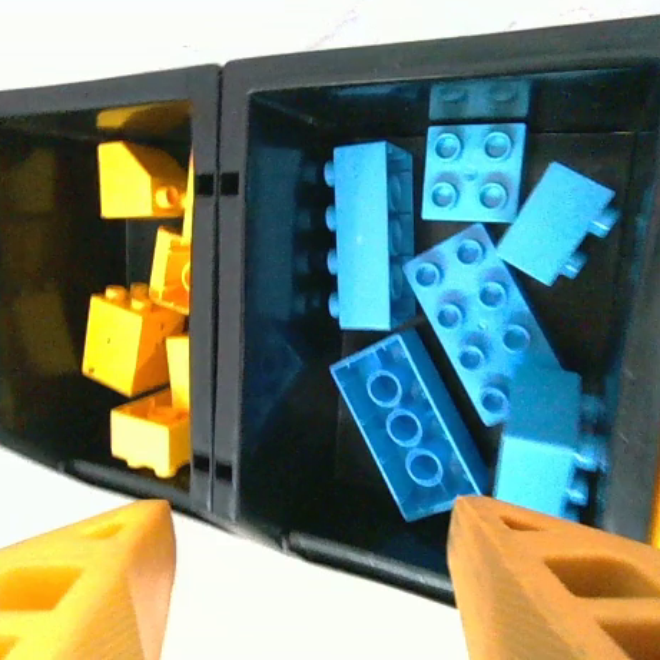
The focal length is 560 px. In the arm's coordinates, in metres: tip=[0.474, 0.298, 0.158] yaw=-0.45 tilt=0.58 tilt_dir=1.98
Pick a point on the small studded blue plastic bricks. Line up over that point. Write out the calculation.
Small studded blue plastic bricks: pixel (473, 318)
Spot straight below the gripper: (456, 389)
Error right in the picture ≈ 0.004 m
Error up in the picture ≈ 0.025 m
Picture right, in the arm's axes = (cos(yaw), sin(yaw)) = (cos(-0.45), sin(-0.45)) = (0.900, -0.435)
Picture up, in the arm's axes = (-sin(yaw), cos(yaw)) = (0.435, 0.900)
Move = error right * picture right + error up * picture up = 0.004 * (0.900, -0.435) + 0.025 * (0.435, 0.900) = (0.014, 0.021) m
New position = tip + move = (0.474, 0.298) + (0.014, 0.021) = (0.488, 0.319) m
Length of the move = sqrt(0.014^2 + 0.021^2) = 0.025 m
Lined up already (within 0.02 m)? 0.025 >= 0.02, so no
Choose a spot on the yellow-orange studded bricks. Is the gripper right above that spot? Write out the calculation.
Yellow-orange studded bricks: pixel (129, 338)
Spot straight below the gripper: (456, 389)
Error right in the picture ≈ -0.142 m
Error up in the picture ≈ 0.013 m
Picture right, in the arm's axes = (cos(yaw), sin(yaw)) = (cos(-0.45), sin(-0.45)) = (0.900, -0.435)
Picture up, in the arm's axes = (-sin(yaw), cos(yaw)) = (0.435, 0.900)
Move = error right * picture right + error up * picture up = -0.142 * (0.900, -0.435) + 0.013 * (0.435, 0.900) = (-0.122, 0.073) m
New position = tip + move = (0.474, 0.298) + (-0.122, 0.073) = (0.352, 0.371) m
Length of the move = sqrt((-0.122)^2 + 0.073^2) = 0.142 m
Lined up (within 0.02 m)? 0.142 >= 0.02, so no
